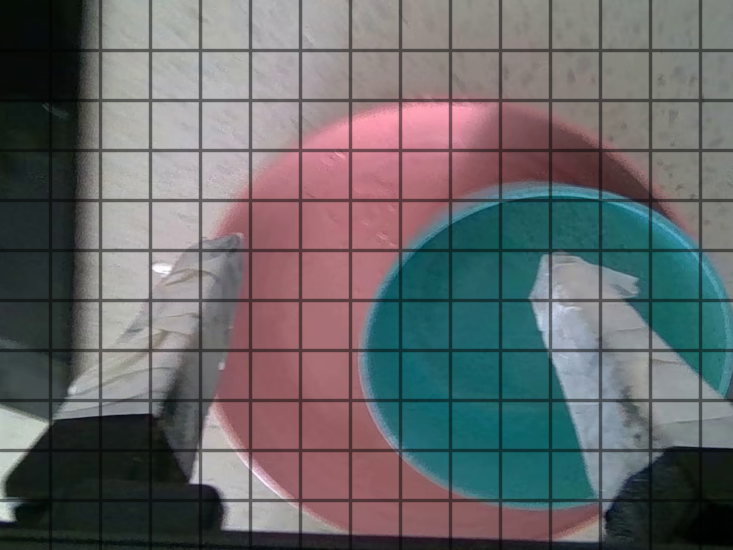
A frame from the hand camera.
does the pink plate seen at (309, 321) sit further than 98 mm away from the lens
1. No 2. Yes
2
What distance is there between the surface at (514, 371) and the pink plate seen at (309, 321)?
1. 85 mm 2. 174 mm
1
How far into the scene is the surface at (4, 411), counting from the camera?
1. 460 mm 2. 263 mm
2
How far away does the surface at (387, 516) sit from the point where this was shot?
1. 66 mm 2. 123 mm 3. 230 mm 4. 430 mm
3
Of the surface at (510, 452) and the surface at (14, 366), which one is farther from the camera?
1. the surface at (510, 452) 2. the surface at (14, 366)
2
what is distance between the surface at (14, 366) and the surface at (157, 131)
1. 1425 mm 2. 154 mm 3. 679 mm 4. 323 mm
2
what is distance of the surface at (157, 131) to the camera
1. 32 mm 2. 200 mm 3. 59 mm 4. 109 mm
2
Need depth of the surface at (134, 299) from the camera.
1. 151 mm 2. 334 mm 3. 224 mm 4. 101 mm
3
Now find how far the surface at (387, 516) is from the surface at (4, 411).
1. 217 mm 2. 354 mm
1
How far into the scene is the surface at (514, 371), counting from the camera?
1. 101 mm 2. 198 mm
2
